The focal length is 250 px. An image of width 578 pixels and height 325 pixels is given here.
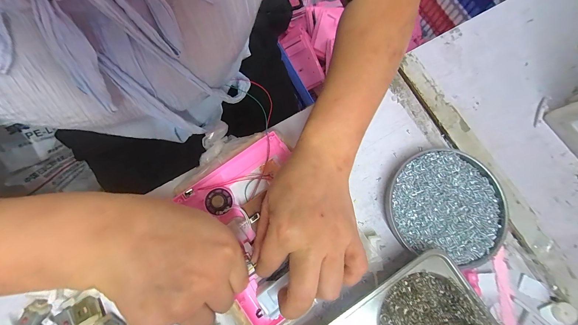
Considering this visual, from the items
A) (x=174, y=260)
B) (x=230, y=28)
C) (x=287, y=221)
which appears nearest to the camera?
(x=174, y=260)

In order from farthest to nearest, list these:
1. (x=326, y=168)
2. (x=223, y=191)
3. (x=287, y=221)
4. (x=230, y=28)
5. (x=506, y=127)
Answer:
(x=506, y=127) → (x=223, y=191) → (x=230, y=28) → (x=326, y=168) → (x=287, y=221)

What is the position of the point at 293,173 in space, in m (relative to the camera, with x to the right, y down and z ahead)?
(0.004, 0.009, 0.206)

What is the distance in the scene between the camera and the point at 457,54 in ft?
1.126

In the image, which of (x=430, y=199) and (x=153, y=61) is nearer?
(x=153, y=61)

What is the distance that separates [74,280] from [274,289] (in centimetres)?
14.2

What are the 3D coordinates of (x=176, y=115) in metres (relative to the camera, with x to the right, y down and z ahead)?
(-0.118, -0.050, 0.258)

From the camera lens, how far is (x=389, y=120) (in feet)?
1.072

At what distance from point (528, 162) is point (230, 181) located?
37.3 centimetres

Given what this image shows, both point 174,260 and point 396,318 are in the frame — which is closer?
point 174,260

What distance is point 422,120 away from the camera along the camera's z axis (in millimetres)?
328

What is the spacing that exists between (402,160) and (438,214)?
7.6 centimetres

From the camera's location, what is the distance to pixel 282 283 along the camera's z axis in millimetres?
218

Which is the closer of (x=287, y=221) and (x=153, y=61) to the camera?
(x=287, y=221)

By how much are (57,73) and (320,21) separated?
0.811 metres

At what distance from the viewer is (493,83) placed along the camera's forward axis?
33.1 cm

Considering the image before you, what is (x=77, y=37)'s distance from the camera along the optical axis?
0.156 m

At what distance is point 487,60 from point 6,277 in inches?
20.69

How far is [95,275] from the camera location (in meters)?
0.148

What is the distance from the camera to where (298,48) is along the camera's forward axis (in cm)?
77.9

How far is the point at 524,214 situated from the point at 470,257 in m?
0.100

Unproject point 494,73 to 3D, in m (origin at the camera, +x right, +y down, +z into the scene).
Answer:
(0.281, -0.122, 0.336)

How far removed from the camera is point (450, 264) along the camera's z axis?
252 mm
